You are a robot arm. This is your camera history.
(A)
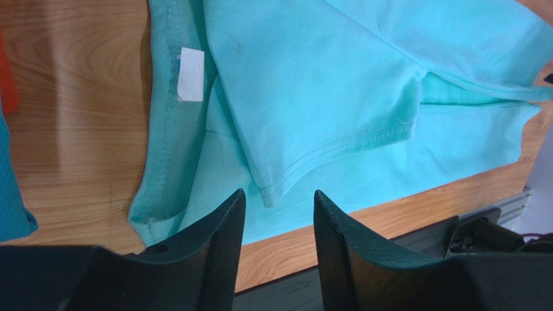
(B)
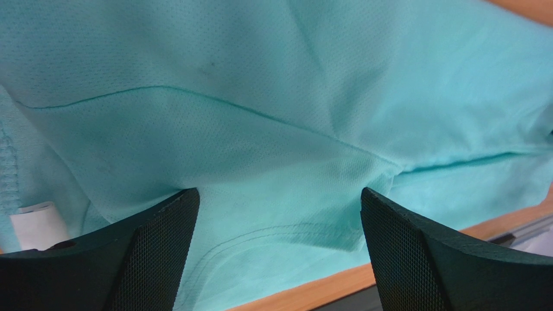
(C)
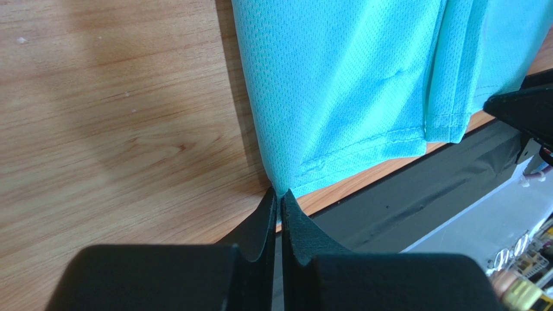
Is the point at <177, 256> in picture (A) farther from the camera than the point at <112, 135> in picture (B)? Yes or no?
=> no
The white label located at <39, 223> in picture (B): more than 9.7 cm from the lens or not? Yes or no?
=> yes
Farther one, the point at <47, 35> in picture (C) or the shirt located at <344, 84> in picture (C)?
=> shirt located at <344, 84> in picture (C)
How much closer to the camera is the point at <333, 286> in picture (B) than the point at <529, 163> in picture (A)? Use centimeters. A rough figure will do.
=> 29
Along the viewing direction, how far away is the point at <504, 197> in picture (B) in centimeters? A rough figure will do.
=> 36
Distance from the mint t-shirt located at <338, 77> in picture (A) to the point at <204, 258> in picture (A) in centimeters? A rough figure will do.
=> 16
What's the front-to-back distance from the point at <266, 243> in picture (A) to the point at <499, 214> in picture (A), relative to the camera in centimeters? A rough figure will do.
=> 31
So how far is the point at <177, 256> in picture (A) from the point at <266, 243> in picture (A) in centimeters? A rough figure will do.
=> 18
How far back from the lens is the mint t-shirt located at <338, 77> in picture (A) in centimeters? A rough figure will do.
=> 19
